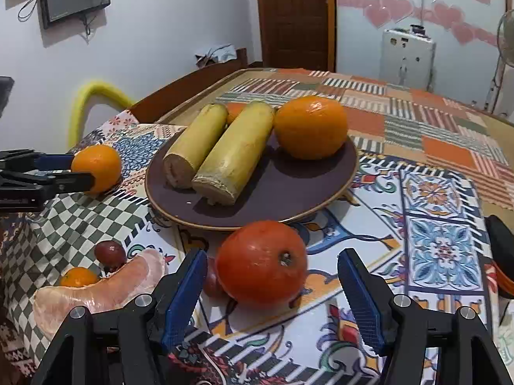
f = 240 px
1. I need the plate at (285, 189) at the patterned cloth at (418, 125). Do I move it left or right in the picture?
Right.
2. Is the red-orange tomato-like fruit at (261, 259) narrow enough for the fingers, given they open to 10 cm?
Yes.
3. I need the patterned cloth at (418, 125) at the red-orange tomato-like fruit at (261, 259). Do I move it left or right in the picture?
Left.
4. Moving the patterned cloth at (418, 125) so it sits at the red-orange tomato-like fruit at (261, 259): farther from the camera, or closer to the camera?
Closer.
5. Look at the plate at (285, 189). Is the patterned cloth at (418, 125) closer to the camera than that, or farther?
Farther.
